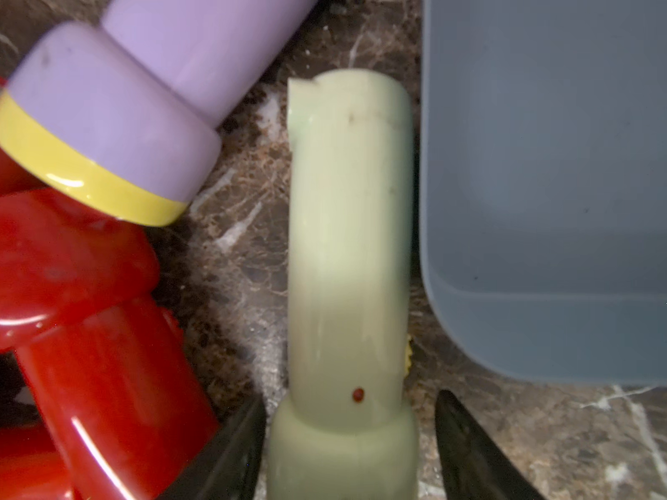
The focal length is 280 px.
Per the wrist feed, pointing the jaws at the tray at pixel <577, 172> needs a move up.
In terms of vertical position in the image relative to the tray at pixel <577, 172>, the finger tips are further down.
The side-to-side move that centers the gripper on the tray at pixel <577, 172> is 8.0 cm right.
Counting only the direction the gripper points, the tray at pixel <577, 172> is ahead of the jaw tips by 3.7 cm.
